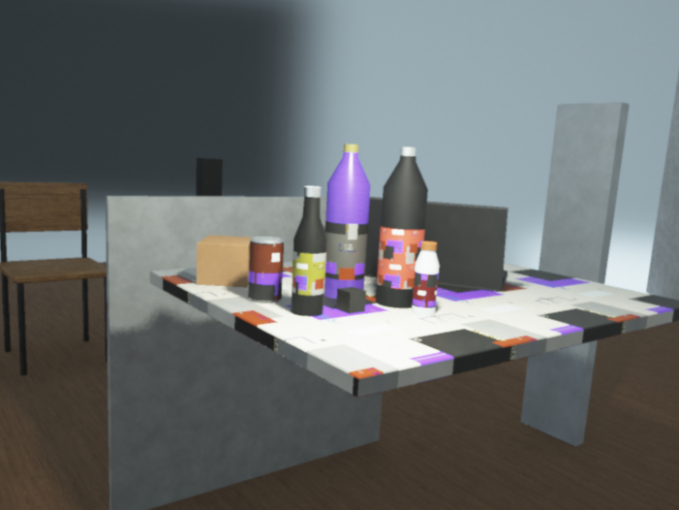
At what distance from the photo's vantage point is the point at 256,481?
6.703ft

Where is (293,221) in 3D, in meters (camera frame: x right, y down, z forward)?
(-0.146, -0.107, 1.996)

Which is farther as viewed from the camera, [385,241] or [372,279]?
[372,279]

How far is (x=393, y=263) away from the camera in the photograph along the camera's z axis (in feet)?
3.96

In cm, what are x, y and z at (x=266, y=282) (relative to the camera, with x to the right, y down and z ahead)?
(-13.9, 5.3, 119.3)

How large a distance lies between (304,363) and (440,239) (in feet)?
1.86

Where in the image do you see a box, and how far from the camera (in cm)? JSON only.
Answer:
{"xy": [223, 261], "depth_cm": 132.1}

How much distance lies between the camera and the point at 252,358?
198.5 cm

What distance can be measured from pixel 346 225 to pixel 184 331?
2.626ft

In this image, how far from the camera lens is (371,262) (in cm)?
149.2

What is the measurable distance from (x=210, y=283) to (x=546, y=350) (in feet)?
2.27

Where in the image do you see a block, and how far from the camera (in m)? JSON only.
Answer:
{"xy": [351, 300], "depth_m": 1.154}

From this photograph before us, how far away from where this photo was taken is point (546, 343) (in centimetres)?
108.0

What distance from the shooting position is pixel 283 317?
3.633 ft

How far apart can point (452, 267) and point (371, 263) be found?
19.5 cm

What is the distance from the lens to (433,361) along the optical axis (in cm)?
91.5

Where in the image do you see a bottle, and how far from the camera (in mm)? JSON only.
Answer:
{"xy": [309, 259], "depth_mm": 1104}

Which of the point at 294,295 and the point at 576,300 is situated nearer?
the point at 294,295

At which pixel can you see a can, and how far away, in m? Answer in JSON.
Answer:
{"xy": [265, 270], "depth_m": 1.188}

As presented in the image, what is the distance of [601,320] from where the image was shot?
121.5 cm

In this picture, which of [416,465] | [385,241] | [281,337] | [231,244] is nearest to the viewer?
[281,337]
